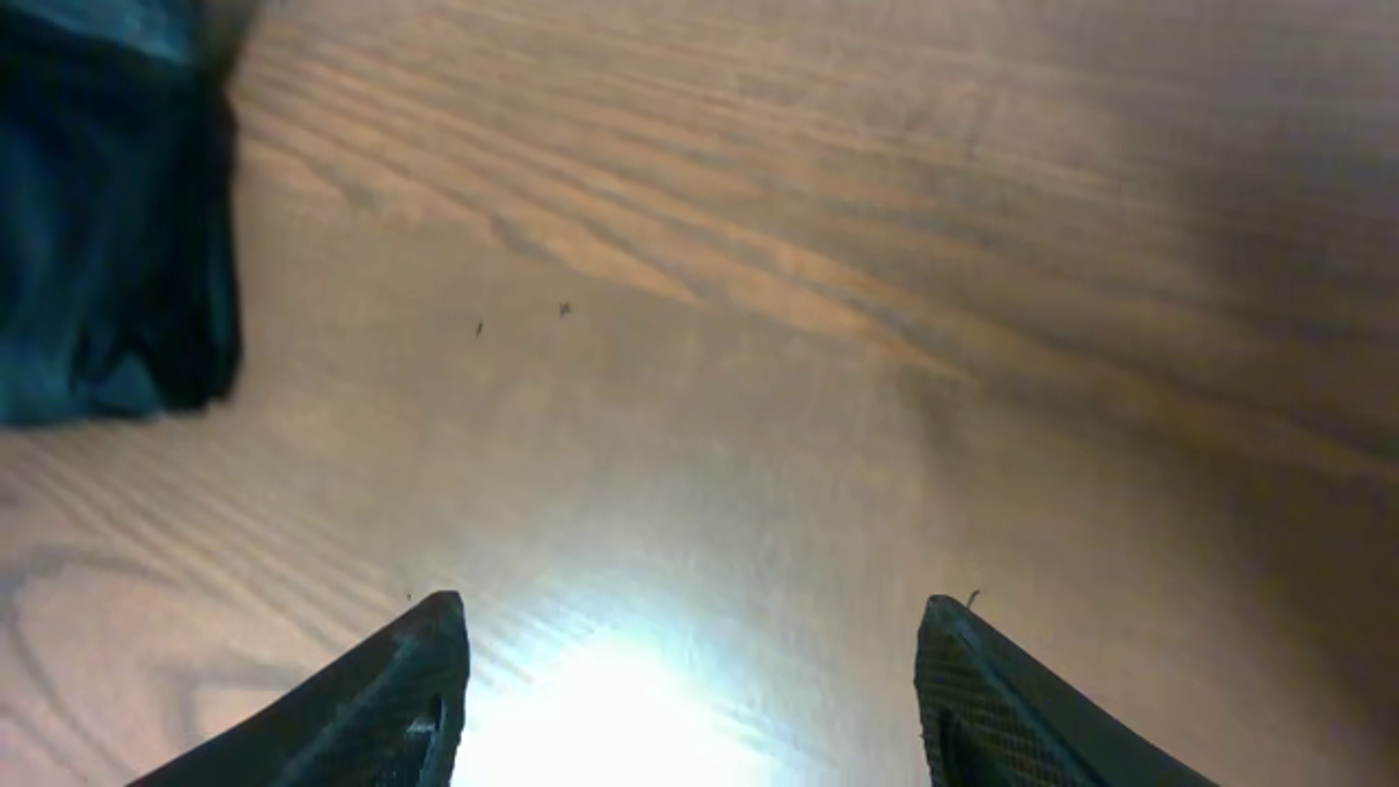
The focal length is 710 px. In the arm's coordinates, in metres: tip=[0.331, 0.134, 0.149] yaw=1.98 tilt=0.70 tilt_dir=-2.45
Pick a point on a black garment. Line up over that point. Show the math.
Black garment: pixel (119, 287)
Where the gripper would land: (797, 598)
Offset right in the image ~ -0.293 m
Offset up in the image ~ 0.128 m
Image right, in the arm's axes = (cos(yaw), sin(yaw)) = (cos(1.98), sin(1.98)) = (-0.398, 0.917)
Image up, in the arm's axes = (-sin(yaw), cos(yaw)) = (-0.917, -0.398)
Move = offset right * image right + offset up * image up = -0.293 * (-0.398, 0.917) + 0.128 * (-0.917, -0.398) = (-0.001, -0.320) m
Target = tip + move = (0.331, 0.134) + (-0.001, -0.320) = (0.330, -0.186) m
Distance to move = sqrt((-0.001)**2 + (-0.320)**2) = 0.320 m
Lined up before moving (within 0.02 m)? 0.320 >= 0.02, so no
